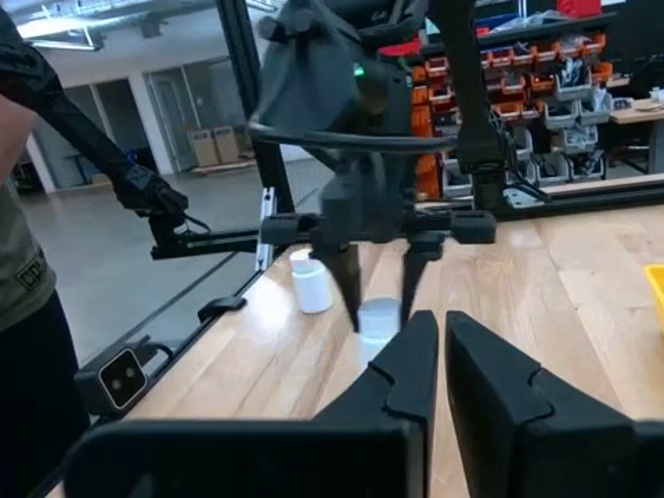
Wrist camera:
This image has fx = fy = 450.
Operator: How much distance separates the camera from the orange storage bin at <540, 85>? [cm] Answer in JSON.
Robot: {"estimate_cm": 218.8}
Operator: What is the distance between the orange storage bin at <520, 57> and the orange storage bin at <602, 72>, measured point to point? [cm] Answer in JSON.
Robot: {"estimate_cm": 42.9}
